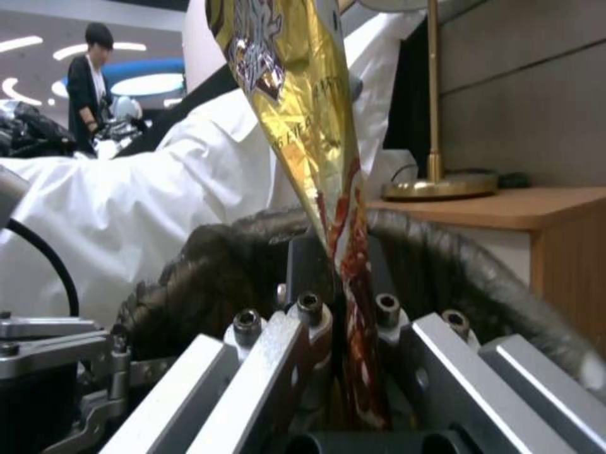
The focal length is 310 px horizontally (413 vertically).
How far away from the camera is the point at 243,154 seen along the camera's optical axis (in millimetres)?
462

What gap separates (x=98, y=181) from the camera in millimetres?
422

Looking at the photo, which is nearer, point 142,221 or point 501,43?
point 142,221

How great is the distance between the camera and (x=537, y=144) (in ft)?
1.97

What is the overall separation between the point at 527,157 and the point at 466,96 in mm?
169

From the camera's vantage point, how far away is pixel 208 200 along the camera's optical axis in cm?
45.2

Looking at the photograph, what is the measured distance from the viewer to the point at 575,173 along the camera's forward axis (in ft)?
1.82

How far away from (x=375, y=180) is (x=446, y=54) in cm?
31.0

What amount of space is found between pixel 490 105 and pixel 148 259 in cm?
70.6

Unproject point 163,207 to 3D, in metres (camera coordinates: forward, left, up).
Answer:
(0.435, 0.199, 0.019)

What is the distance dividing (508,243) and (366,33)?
56.0cm

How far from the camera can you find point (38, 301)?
0.38 metres

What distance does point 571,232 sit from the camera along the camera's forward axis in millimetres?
352

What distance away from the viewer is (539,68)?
57.8 cm

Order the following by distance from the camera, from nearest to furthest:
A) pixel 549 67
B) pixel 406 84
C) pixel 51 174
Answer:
pixel 51 174, pixel 549 67, pixel 406 84

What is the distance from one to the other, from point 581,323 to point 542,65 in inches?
15.15

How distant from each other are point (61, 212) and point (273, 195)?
28.1 centimetres

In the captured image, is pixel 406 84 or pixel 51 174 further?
pixel 406 84

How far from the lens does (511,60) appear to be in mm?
618

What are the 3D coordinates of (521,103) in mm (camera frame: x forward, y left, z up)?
(614, -435, 184)

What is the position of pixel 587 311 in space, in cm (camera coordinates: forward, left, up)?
(38.6, -35.7, -8.2)

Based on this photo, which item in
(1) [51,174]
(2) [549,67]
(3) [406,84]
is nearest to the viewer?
(1) [51,174]
